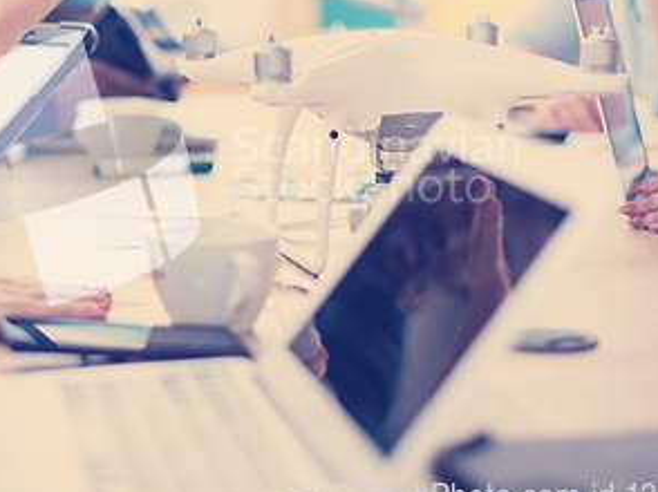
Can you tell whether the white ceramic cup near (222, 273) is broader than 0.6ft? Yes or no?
No.
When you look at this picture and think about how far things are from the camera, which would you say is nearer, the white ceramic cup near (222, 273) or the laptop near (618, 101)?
white ceramic cup
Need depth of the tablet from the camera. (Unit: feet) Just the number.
4.1
